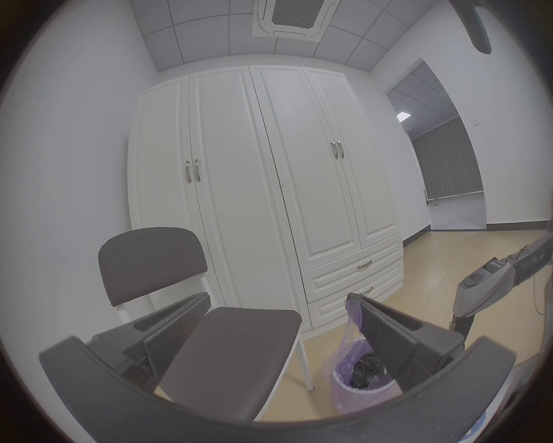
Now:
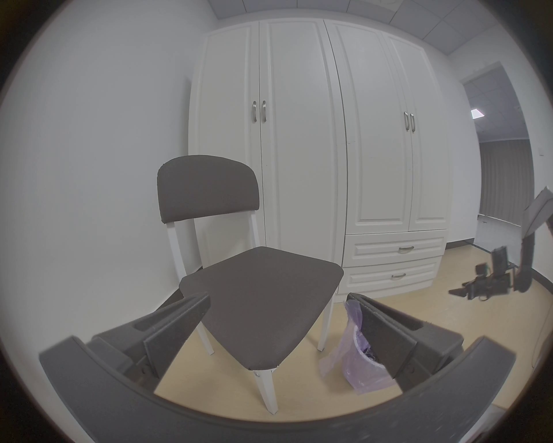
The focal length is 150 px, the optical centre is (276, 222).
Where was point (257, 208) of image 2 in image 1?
[205, 270]
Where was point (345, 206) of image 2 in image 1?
[292, 246]
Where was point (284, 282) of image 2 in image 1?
[242, 345]
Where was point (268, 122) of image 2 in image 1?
[203, 180]
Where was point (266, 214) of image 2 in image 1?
[217, 272]
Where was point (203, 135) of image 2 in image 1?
[143, 201]
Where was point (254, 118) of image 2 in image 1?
[188, 178]
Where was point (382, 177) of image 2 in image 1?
[322, 209]
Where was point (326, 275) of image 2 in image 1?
[285, 324]
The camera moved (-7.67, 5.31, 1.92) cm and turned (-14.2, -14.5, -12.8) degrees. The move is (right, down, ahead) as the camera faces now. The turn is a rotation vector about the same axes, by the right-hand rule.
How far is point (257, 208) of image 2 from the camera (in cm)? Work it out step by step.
Match in image 1: (205, 270)
Lens distortion: too large to triangulate
Depth ≈ 63.2 cm
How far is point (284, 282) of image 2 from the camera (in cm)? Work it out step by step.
Match in image 1: (242, 345)
Lens distortion: too large to triangulate
Depth ≈ 37.1 cm
